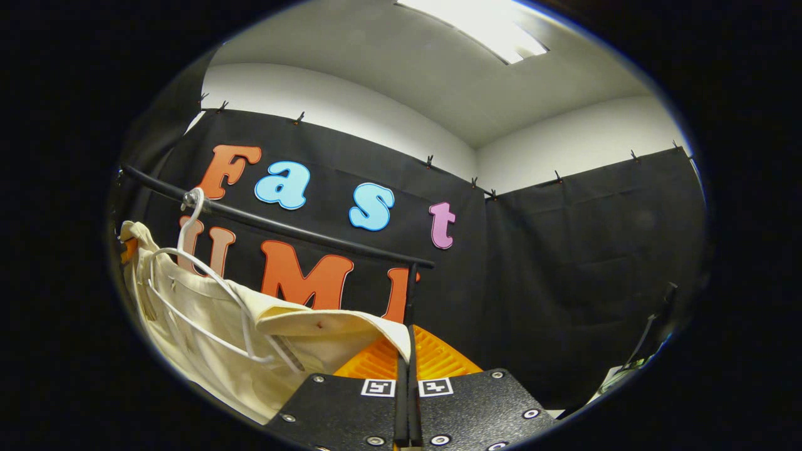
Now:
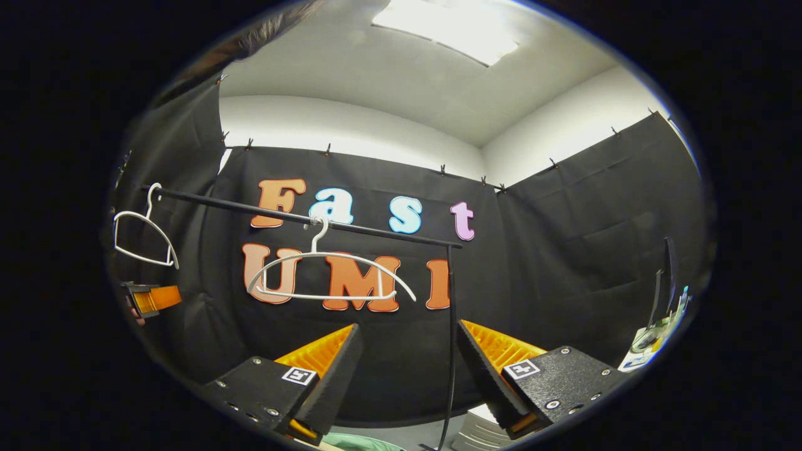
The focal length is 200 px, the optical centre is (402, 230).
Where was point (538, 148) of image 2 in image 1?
[541, 160]
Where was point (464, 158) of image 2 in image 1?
[456, 155]
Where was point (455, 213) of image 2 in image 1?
[434, 214]
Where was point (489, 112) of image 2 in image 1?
[494, 113]
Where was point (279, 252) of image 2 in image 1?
[212, 230]
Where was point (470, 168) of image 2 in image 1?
[460, 167]
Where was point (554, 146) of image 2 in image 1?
[560, 162]
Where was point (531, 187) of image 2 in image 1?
[527, 199]
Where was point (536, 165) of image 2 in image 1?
[536, 177]
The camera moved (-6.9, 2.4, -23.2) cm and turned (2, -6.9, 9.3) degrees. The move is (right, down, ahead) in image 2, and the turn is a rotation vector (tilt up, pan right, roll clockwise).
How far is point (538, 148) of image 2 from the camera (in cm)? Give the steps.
Match in image 1: (541, 160)
Lens distortion: too large to triangulate
Estimated depth ≈ 179.0 cm
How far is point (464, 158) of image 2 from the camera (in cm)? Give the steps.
Match in image 1: (456, 155)
Lens distortion: too large to triangulate
Estimated depth ≈ 255.0 cm
